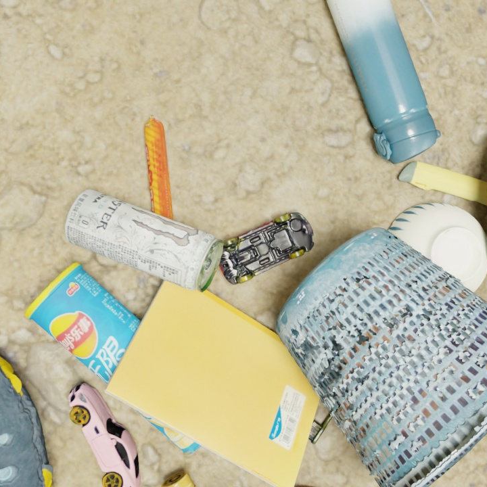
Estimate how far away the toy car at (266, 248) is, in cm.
65.8
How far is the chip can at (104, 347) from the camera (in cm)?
61.4
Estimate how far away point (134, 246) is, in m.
0.58
